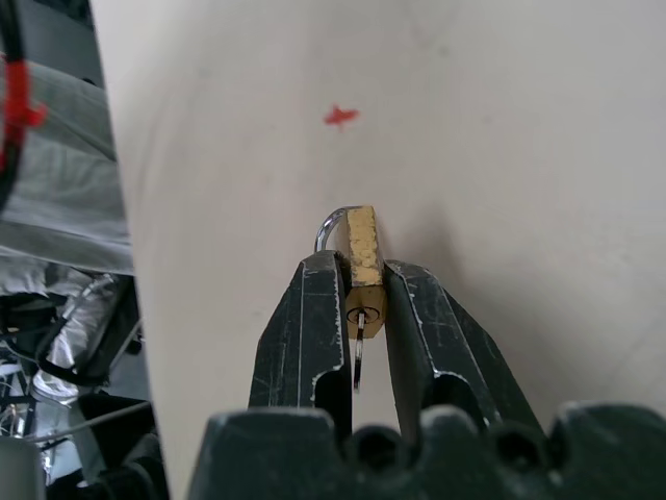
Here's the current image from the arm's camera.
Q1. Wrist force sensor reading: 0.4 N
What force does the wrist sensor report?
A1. The wrist sensor reports a force of 0.4 N.

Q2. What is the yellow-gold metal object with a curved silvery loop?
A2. A padlock

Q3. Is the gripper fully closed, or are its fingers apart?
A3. The gripper is partly open, with its fingers apart on either side of an object.

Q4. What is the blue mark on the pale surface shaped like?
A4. The mark on the pale surface is red, not blue, and it looks like a small cross or star.

Q5. Tell me the distance from the viewpoint to the surface at (x=304, y=16). In centimetres, please. Just the number.
A5. 18

Q6. Distance of the small yellow-gold brass padlock at pixel (x=363, y=276) relative to the surface at (x=460, y=75)? In centimetres, please. Just the number.
A6. 7

